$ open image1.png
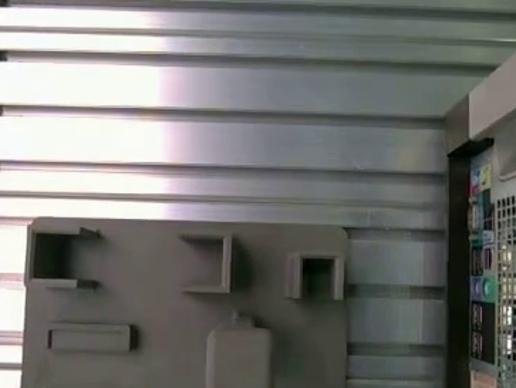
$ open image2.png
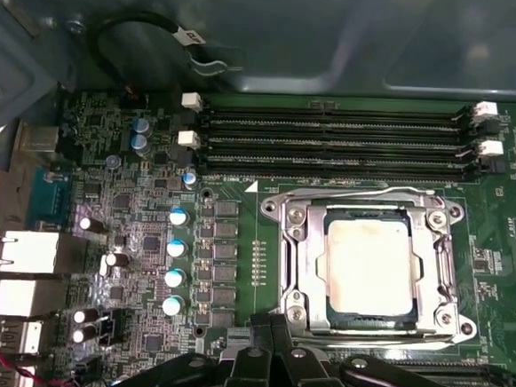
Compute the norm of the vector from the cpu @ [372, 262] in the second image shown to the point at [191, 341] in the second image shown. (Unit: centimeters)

9.2 centimetres

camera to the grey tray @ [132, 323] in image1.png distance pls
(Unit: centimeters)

37.4 centimetres

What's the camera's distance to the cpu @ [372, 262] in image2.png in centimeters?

16.6 centimetres

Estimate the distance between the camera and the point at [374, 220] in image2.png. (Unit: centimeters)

17.1 centimetres

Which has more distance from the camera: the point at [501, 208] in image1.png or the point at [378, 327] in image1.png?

the point at [378, 327] in image1.png

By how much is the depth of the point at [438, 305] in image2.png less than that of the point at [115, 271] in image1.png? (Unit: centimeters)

21.5 centimetres

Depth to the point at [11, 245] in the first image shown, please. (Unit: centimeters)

39.0 centimetres

